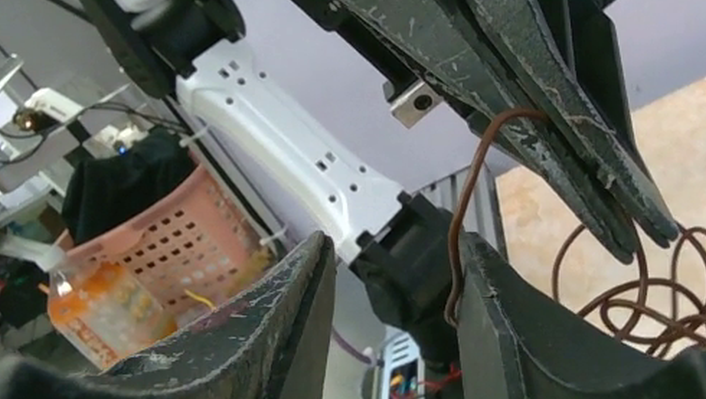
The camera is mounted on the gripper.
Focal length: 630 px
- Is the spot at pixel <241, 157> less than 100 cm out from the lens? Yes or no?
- yes
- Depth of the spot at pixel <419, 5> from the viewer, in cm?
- 13.4 cm
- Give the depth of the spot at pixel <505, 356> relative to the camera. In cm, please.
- 7.7 cm
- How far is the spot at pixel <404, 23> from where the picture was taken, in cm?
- 13.6 cm
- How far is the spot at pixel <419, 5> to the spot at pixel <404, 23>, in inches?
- 0.2 in
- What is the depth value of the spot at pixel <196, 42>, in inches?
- 19.2 in
